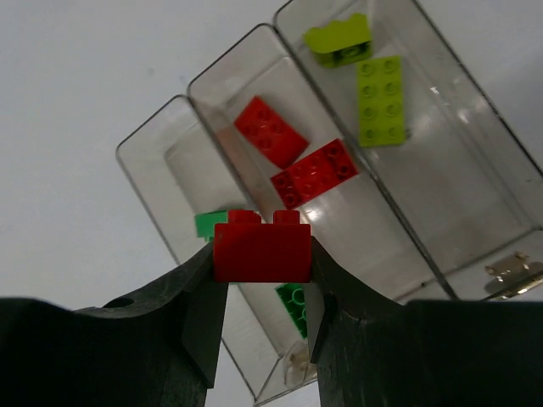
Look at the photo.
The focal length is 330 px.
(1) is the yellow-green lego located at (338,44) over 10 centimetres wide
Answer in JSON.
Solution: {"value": false}
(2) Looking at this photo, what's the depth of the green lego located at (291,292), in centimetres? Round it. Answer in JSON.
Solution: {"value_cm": 27}
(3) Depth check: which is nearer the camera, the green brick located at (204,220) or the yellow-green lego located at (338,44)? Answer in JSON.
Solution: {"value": "yellow-green lego"}
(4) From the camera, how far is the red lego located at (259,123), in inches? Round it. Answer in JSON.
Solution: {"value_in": 11}
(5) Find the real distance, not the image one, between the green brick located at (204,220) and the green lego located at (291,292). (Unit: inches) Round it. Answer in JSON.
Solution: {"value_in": 4}
